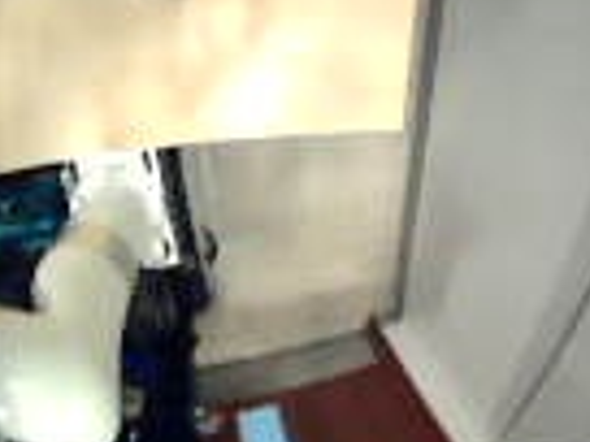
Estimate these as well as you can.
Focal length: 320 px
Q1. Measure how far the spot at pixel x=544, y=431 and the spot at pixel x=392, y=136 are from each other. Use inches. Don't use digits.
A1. forty-six inches

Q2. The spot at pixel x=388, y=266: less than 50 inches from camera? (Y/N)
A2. N

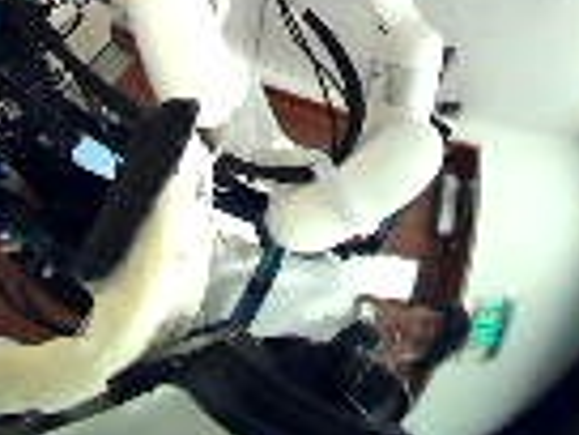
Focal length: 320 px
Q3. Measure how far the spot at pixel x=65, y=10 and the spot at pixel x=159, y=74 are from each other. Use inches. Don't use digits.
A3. fifty-four inches

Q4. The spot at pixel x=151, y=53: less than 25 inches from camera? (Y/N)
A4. Y

